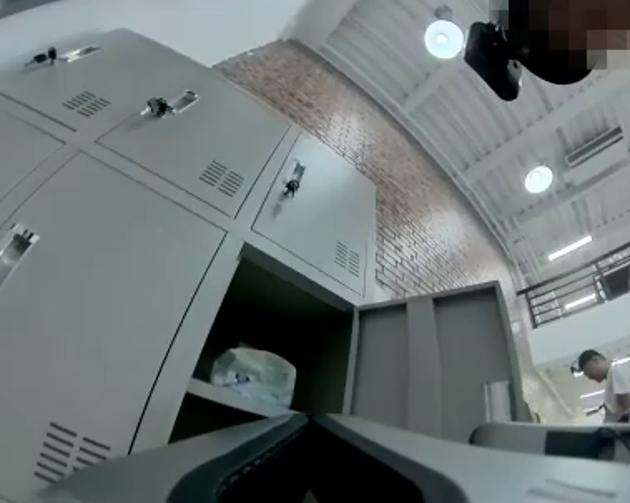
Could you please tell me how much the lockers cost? Sorry, the photo can't show that.
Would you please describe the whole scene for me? This is a tilted, wide-angle view of an indoor space with grey metal lockers, one of which is open and has a crumpled plastic bag inside. Behind the lockers are a brick wall and a high white ceiling with bright lights. A person in a white top is visible at the right, below a railing.
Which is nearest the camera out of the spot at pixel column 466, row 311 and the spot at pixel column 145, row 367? The spot at pixel column 145, row 367
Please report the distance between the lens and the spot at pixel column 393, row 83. Approx. 128 inches
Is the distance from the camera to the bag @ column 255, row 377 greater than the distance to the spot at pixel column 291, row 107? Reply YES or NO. NO
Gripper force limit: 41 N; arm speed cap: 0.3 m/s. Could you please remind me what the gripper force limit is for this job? The gripper force limit is 41 N.
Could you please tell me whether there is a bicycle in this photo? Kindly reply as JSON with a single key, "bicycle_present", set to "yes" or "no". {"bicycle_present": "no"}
